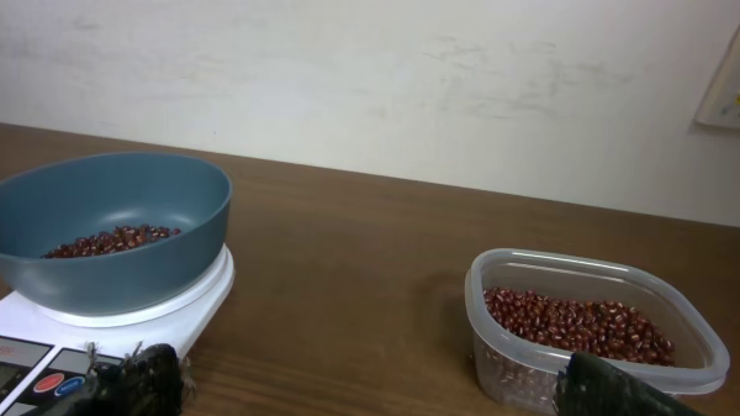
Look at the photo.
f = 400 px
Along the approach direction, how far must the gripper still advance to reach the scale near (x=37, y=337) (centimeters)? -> approx. 14.5 centimeters
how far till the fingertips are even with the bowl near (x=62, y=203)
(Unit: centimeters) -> approx. 23.8 centimeters
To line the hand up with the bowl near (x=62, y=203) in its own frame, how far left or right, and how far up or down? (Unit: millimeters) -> 267 millimeters left, then 54 millimeters down
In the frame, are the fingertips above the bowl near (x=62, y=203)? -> no
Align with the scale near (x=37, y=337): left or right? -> left
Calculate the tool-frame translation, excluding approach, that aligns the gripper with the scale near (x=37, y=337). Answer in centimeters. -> 23.7 centimeters left, then 11.8 centimeters down
